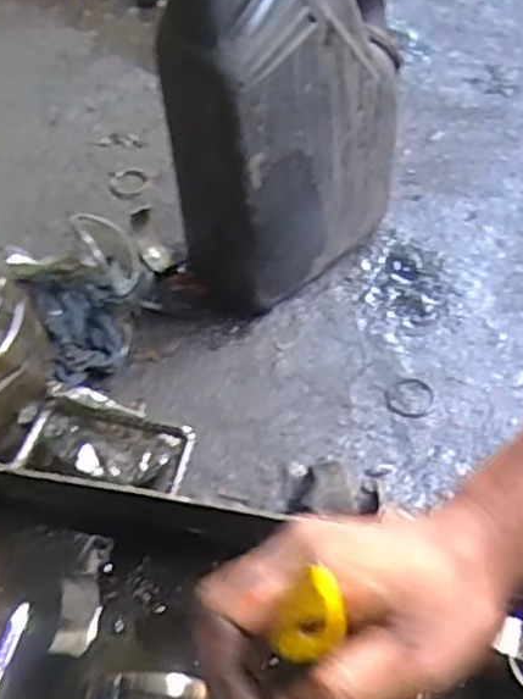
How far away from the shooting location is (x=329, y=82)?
0.571 metres

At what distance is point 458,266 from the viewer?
73.7 cm

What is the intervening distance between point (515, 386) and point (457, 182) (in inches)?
10.93

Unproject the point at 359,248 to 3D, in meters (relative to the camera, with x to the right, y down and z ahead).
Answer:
(0.098, -0.102, 0.755)

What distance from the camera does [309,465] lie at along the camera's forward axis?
60.7 cm

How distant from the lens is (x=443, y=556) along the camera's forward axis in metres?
0.297

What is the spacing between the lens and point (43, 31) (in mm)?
1089

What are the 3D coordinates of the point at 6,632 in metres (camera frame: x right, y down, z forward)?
(-0.174, 0.194, 0.516)

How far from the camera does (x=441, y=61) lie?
0.970 m

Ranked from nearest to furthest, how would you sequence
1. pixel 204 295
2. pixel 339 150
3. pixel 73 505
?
pixel 73 505 < pixel 339 150 < pixel 204 295

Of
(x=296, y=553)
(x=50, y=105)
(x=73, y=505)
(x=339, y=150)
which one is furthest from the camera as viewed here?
(x=50, y=105)

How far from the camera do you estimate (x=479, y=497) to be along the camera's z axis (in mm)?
317

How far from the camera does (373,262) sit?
75.3 centimetres

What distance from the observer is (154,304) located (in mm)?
721

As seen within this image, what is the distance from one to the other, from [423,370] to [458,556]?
1.219ft

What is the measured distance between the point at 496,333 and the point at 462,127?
0.318 m

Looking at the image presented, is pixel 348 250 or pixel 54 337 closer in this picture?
pixel 54 337

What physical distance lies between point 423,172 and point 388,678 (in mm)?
665

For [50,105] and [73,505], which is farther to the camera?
[50,105]

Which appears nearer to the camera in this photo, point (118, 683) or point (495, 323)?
point (118, 683)

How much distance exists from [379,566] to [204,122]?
0.394 m

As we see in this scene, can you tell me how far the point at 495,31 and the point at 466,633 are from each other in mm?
955

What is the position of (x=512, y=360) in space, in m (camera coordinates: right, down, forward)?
(0.221, 0.010, 0.661)
